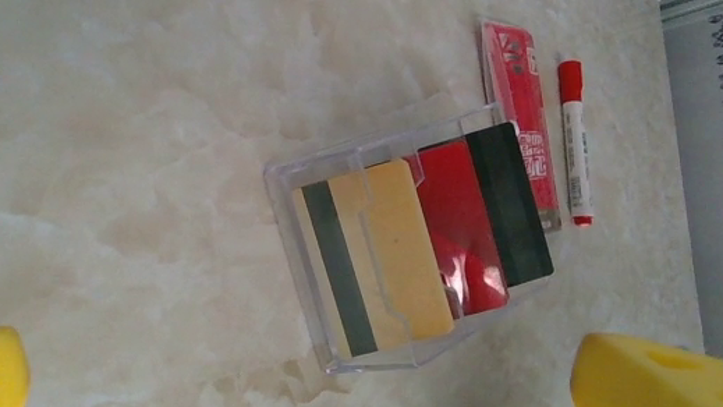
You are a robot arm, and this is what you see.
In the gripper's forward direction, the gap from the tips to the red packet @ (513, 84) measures 12.9 inches.
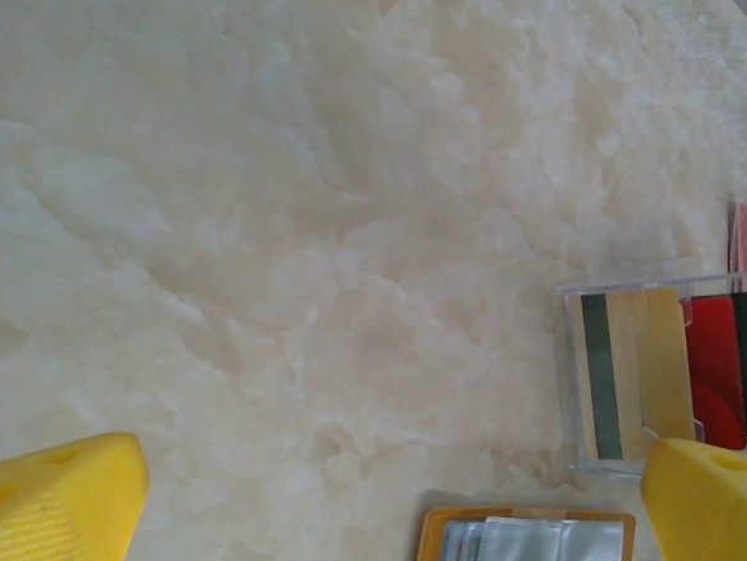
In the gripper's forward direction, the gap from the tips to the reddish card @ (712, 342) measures 6.5 inches.
